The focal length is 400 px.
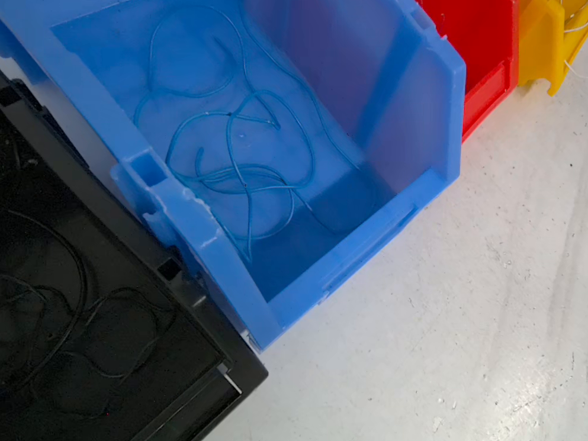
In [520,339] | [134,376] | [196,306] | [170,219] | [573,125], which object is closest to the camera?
[170,219]

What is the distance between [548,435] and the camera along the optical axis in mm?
238

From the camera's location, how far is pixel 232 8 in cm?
31.4

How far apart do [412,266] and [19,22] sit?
8.54 inches

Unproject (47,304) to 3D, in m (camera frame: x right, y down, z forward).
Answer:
(-0.117, 0.041, 0.239)

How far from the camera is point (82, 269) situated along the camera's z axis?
24.3cm

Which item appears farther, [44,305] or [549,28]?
[549,28]

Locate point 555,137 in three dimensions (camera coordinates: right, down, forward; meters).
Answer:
(0.239, -0.074, 0.325)

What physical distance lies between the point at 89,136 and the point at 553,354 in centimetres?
30.3

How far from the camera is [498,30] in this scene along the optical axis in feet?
0.917

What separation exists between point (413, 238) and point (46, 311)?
21.0 centimetres

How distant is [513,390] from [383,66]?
220 mm

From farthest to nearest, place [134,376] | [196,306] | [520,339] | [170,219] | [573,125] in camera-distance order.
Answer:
[573,125]
[520,339]
[134,376]
[196,306]
[170,219]

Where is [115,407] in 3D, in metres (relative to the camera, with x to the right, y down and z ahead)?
(-0.085, 0.089, 0.226)

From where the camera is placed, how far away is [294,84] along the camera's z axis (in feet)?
0.982

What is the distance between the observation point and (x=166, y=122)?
279 mm

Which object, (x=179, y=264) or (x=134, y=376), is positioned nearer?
(x=179, y=264)

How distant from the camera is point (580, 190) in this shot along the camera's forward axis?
31.1 cm

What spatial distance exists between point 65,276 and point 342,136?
17.7cm

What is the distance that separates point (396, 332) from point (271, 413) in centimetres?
8.8

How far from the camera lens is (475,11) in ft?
0.942

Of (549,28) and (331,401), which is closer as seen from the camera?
(331,401)

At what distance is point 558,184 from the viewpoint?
309mm
